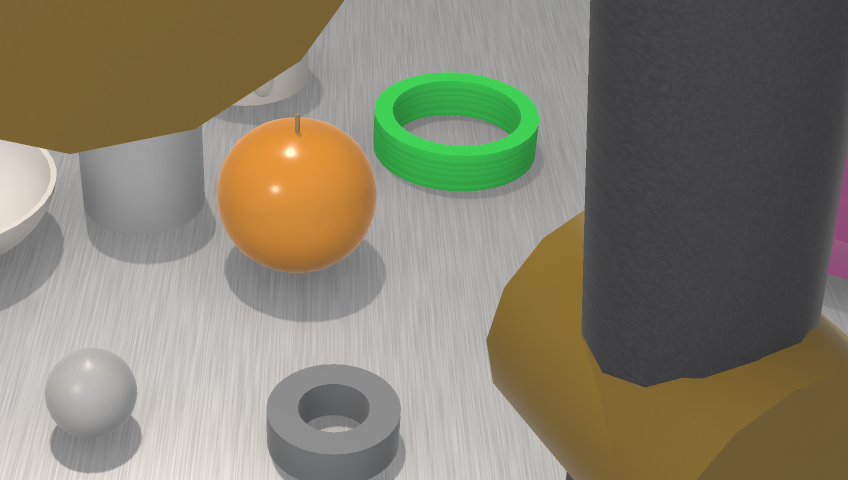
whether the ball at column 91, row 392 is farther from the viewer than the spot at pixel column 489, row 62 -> No
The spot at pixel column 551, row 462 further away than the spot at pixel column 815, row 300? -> Yes
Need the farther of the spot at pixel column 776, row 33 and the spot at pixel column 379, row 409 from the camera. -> spot at pixel column 379, row 409
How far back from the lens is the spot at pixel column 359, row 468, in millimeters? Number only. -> 621
